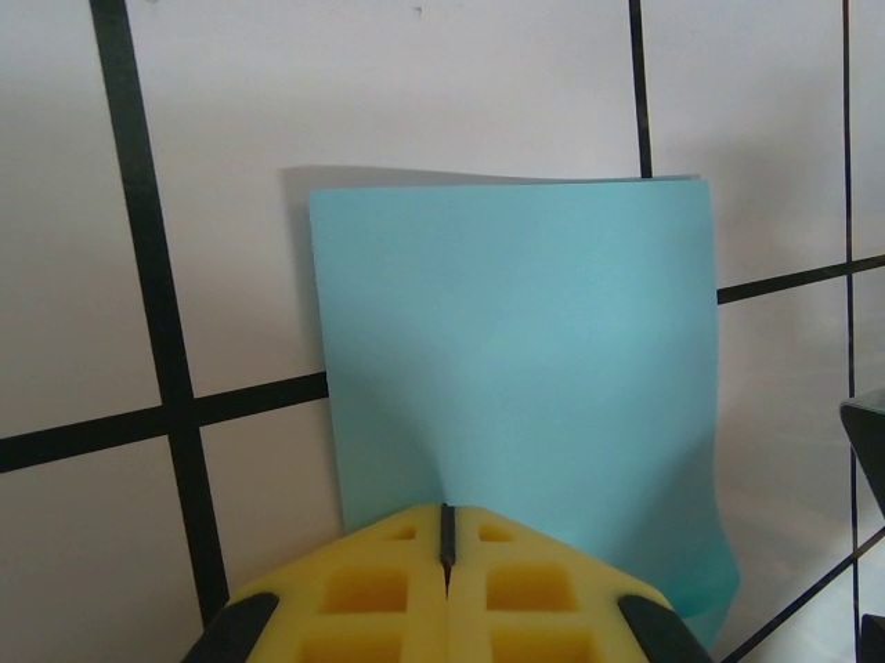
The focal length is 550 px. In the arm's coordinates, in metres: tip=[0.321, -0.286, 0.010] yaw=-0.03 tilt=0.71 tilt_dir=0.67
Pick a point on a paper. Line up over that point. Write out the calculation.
Paper: at (520, 330)
Spot straight below the gripper: (439, 528)
Gap right in the picture: about 0.018 m
Gap up in the picture: about 0.035 m
Picture right, in the arm's axes = (cos(yaw), sin(yaw)) = (cos(-0.03), sin(-0.03)) = (1.000, -0.030)
Picture up, in the arm's axes = (-sin(yaw), cos(yaw)) = (0.030, 1.000)
Move = gap right * picture right + gap up * picture up = 0.018 * (1.000, -0.030) + 0.035 * (0.030, 1.000) = (0.019, 0.034) m
New position = tip + move = (0.321, -0.286) + (0.019, 0.034) = (0.340, -0.252) m
Distance to move = sqrt(0.019^2 + 0.034^2) = 0.039 m
Lined up before moving (within 0.02 m)? 0.039 >= 0.02, so no
